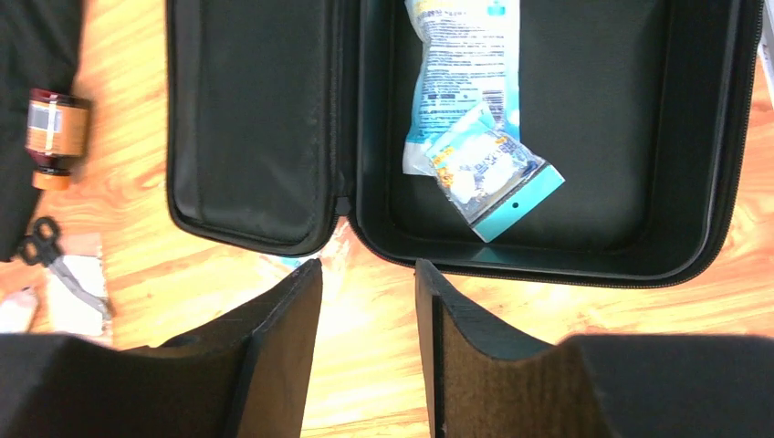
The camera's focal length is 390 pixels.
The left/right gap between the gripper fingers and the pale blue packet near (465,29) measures 6.8 cm to the right.
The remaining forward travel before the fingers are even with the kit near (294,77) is 17.6 cm.
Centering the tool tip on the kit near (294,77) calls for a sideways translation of 5.8 cm to the left.
